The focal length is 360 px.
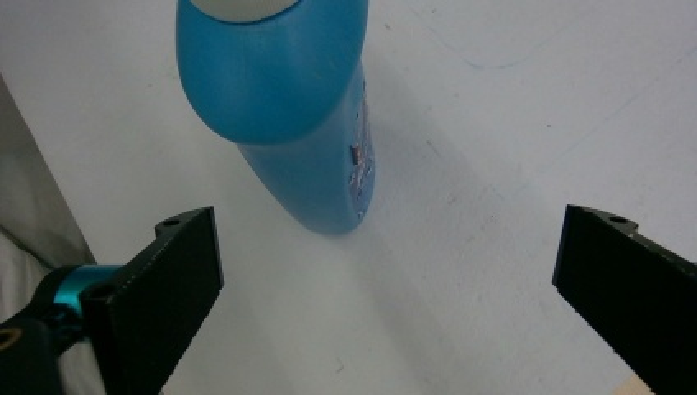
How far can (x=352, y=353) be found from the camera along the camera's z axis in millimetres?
226

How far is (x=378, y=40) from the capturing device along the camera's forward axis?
0.28 metres

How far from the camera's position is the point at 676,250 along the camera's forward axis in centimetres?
22.6

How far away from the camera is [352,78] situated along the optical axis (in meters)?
0.10

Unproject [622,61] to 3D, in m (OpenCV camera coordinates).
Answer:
(0.200, -0.099, 0.259)

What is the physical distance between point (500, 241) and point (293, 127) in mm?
190

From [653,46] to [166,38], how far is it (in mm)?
376

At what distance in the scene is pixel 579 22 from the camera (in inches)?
10.60

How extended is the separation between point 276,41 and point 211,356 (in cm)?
21.7

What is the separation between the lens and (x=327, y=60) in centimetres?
8.8

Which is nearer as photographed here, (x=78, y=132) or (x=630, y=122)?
(x=630, y=122)

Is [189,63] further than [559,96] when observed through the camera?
No

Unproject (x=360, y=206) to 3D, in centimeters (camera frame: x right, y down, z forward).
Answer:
(0.8, 0.6, 21.2)

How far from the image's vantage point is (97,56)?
0.971 feet

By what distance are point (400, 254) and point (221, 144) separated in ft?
0.51

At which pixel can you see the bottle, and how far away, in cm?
(283, 106), 8.9 cm

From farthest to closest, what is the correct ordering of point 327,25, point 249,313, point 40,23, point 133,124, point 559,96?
point 40,23
point 133,124
point 559,96
point 249,313
point 327,25

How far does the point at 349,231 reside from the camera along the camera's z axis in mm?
239
